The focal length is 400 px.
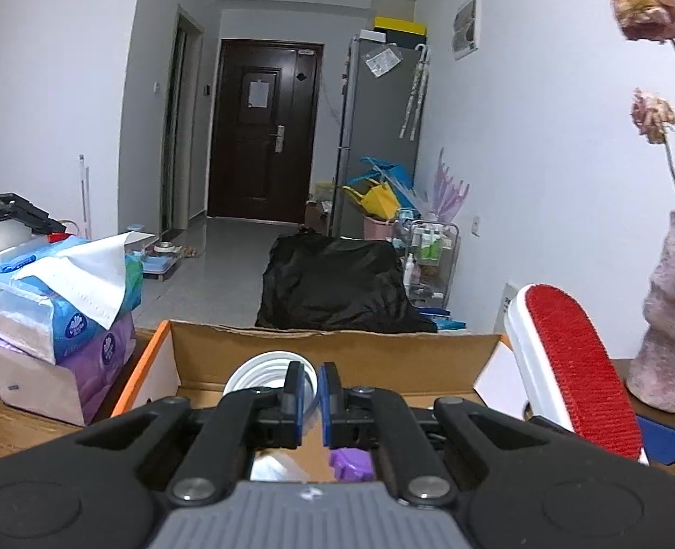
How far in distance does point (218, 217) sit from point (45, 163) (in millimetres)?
2456

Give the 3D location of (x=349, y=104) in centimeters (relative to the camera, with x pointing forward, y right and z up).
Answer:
(265.6, 9.2, 119.5)

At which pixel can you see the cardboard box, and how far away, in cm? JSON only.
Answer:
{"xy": [330, 350], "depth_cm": 35.0}

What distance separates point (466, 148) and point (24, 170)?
2809mm

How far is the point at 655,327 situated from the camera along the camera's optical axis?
1.247 ft

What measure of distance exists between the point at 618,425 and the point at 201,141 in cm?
448.0

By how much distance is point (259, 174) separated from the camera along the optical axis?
4456 millimetres

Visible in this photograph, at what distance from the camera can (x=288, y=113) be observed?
4.28m

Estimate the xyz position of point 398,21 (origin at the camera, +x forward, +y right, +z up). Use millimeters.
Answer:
(2628, 495, 1930)

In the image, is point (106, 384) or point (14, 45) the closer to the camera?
point (106, 384)

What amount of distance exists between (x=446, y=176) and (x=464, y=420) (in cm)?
222.5

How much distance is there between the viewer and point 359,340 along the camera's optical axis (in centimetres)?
34.8

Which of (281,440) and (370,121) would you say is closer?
(281,440)

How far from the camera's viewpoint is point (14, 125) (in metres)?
1.98

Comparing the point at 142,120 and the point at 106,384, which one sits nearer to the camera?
the point at 106,384

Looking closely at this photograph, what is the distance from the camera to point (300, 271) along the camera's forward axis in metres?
1.41

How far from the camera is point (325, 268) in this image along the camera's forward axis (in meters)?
1.43

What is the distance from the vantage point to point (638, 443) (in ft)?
0.46
